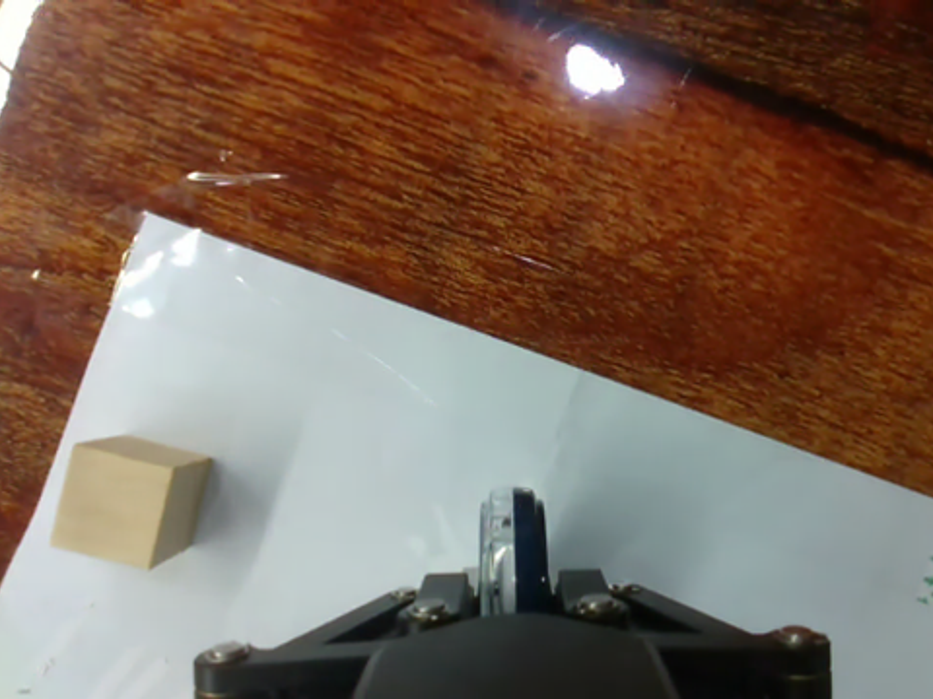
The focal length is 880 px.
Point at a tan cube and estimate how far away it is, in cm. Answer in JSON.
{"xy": [127, 513], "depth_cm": 25.1}
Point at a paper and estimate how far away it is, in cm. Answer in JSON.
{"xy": [364, 410], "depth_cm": 28.1}
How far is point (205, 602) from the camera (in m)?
0.280
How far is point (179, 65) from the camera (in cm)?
28.4
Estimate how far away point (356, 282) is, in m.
0.283
